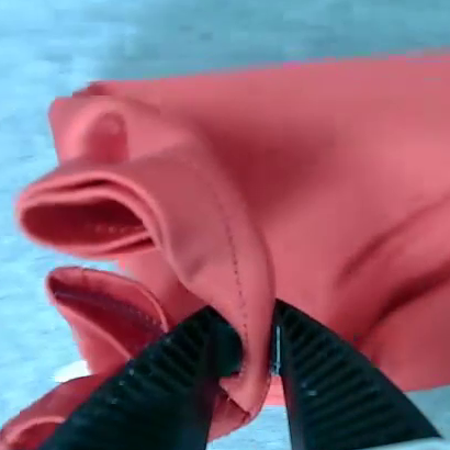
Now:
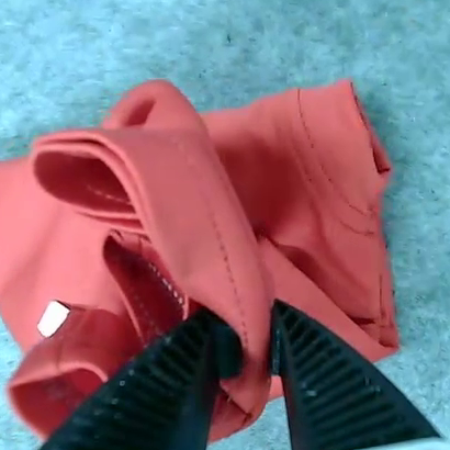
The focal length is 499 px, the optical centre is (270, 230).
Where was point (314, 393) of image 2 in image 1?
on the gripper
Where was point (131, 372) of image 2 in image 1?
on the gripper
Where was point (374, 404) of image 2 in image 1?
on the gripper
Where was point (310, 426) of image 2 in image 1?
on the gripper
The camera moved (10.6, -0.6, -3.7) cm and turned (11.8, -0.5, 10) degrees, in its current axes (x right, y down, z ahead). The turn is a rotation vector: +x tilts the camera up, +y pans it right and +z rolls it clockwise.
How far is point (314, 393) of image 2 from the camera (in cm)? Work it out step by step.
Match in image 1: it moves with the camera, so can't triangulate
Depth ≈ 9.3 cm
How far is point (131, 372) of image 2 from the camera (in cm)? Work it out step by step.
Match in image 1: it moves with the camera, so can't triangulate
Depth ≈ 9.7 cm
